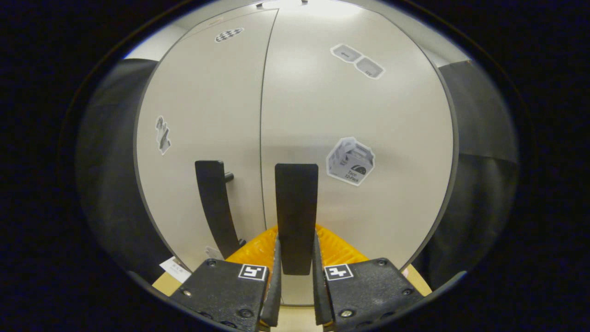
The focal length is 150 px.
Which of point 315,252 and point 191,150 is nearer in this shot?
point 315,252

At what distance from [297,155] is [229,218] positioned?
3.57 inches

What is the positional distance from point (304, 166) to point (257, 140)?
0.221 ft

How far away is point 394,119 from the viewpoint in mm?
121

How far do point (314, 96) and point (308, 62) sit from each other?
0.164 feet

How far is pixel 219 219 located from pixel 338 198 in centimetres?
11.8

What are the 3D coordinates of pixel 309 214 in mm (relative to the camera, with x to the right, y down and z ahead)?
(10, 39, 108)

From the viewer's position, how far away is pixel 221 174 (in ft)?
0.35

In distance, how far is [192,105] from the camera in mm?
132

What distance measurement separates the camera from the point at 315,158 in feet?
0.45

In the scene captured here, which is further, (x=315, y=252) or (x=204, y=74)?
(x=204, y=74)

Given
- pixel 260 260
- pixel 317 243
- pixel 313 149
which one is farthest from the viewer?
pixel 313 149

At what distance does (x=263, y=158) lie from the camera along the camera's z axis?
14.1 centimetres

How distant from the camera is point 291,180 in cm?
10.3

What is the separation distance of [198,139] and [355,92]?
0.18 metres

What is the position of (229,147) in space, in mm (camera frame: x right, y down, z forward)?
(-70, -26, 143)

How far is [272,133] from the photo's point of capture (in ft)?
0.44

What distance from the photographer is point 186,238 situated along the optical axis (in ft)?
0.57

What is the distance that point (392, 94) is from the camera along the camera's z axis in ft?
0.38

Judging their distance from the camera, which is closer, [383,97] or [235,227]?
[383,97]

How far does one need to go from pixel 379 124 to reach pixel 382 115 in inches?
0.50

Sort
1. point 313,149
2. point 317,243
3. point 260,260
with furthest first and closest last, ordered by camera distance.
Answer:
point 313,149 > point 317,243 > point 260,260

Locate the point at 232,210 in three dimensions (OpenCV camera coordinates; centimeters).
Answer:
(-7.6, 5.6, 15.9)
